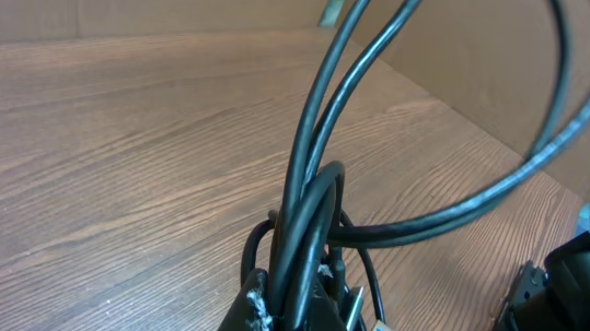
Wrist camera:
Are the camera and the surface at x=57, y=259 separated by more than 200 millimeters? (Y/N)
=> Y
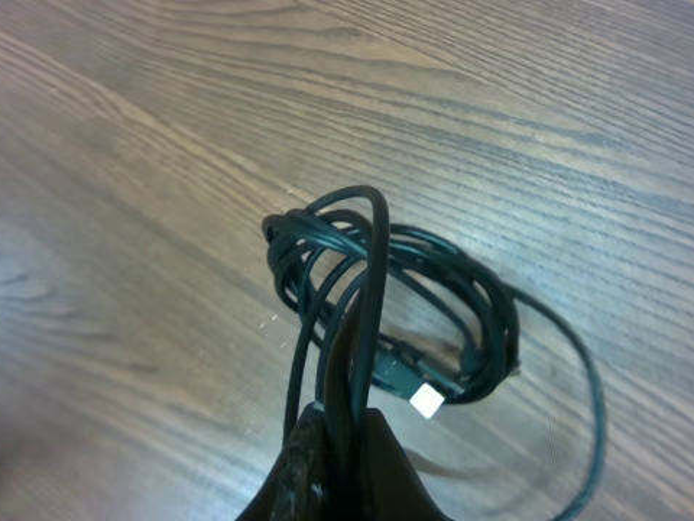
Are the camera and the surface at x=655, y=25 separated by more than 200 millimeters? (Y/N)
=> Y
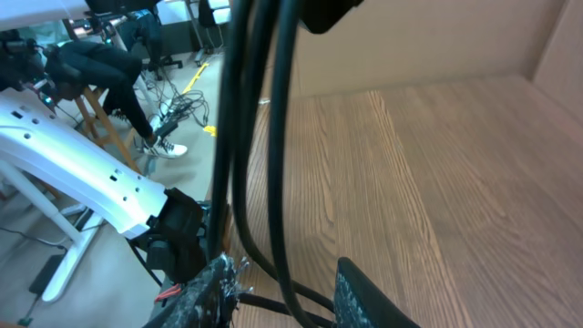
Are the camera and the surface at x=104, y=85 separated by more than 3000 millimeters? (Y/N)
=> N
